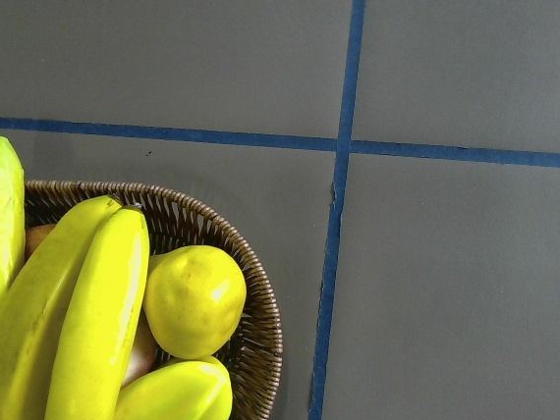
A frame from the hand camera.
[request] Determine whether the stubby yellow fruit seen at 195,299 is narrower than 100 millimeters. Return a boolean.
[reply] True
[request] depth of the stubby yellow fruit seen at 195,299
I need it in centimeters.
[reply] 28.1 centimeters
